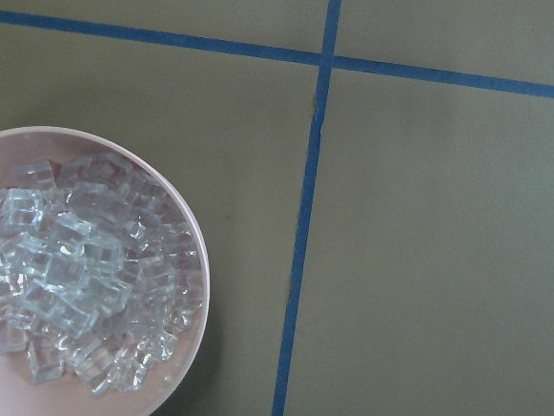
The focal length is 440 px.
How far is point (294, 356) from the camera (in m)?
0.373
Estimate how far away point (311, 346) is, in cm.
37.2
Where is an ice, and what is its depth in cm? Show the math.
Location: (45, 361)
Edge pixels: (39, 337), (50, 378)
Span in the image = √((50 - 39)² + (378 - 337)²) = 42 px
Physical span ≈ 3.1 cm
Distance = focal length · physical span / span in the image = 440 · 3.1 / 42 = 32.5 cm
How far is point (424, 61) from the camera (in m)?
0.363
